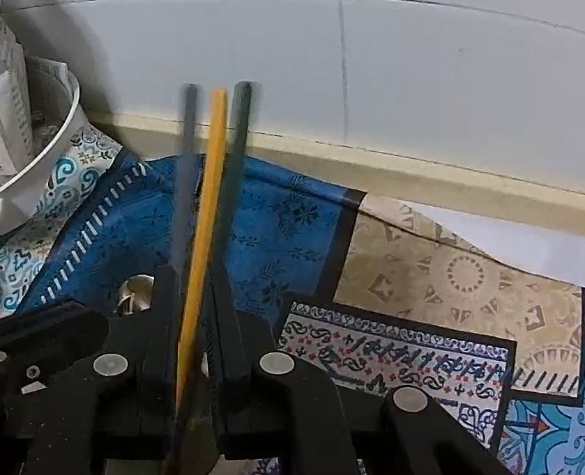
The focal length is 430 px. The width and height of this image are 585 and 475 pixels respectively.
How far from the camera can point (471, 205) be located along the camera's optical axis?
1.038 feet

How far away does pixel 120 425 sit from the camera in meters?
0.067

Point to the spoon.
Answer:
[137,290]

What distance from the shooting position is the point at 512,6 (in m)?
0.203

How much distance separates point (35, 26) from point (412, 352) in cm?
42.2

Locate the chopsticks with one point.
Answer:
(205, 225)

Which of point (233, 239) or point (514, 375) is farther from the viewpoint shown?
point (233, 239)

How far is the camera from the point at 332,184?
34.0 cm

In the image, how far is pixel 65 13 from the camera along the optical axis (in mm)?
294

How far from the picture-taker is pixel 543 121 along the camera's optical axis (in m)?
0.258

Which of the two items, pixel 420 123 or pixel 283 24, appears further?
pixel 420 123

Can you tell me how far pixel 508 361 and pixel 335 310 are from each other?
0.449 ft

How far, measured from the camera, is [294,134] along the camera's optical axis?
1.128 feet

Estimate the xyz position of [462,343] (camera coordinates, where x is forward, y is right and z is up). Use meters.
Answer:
(0.284, 0.124, -0.077)

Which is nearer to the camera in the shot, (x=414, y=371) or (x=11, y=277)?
(x=414, y=371)

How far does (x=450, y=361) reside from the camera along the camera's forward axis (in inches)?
10.97

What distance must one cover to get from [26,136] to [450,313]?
1.107 feet

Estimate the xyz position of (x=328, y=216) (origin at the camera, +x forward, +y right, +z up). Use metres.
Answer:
(0.355, 0.030, 0.017)

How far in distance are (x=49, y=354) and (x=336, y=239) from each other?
0.251 meters
